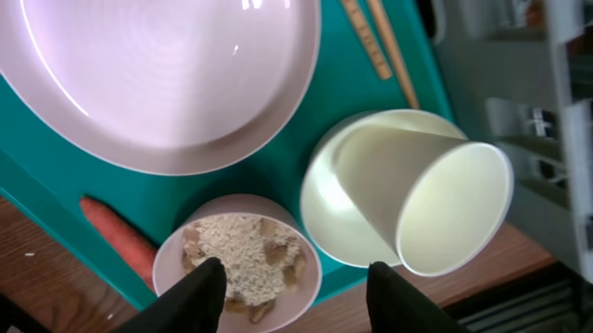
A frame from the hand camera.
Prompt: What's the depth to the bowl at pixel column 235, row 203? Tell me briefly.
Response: The bowl at pixel column 235, row 203 has a depth from the camera of 21.3 cm.

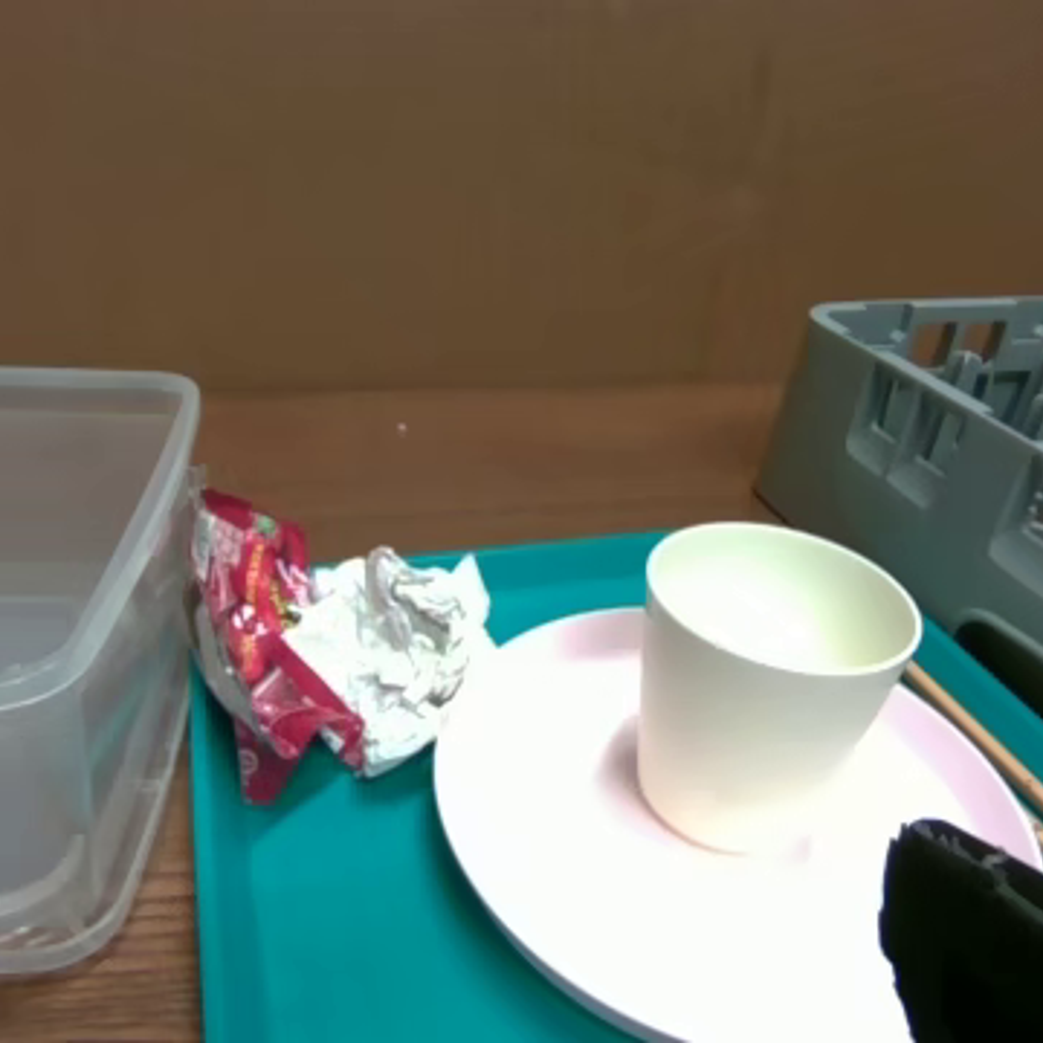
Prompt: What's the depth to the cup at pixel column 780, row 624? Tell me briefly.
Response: The cup at pixel column 780, row 624 has a depth from the camera of 30.3 cm.

